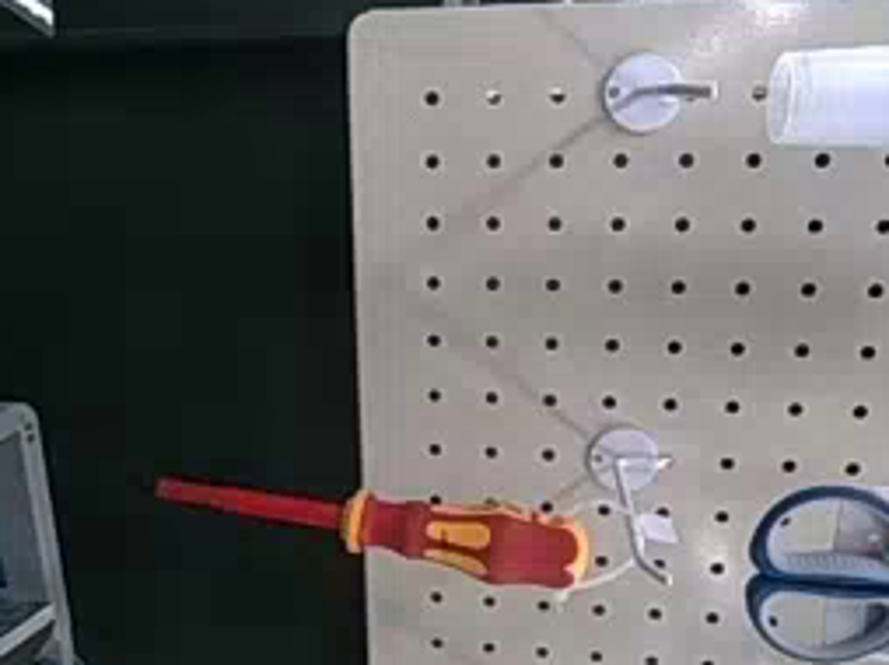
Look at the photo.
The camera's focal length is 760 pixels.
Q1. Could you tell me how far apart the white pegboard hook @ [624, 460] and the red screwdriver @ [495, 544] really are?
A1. 10.1 cm.

